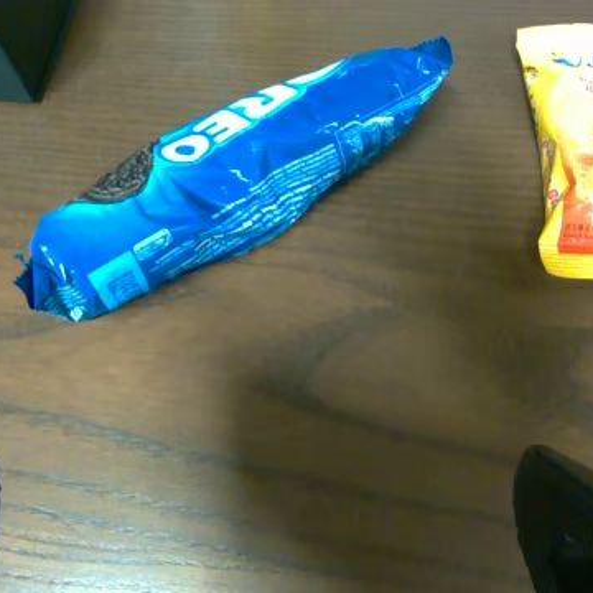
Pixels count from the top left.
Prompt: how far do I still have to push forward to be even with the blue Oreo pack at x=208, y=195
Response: 12 centimeters

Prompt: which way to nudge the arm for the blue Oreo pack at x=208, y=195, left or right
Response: left

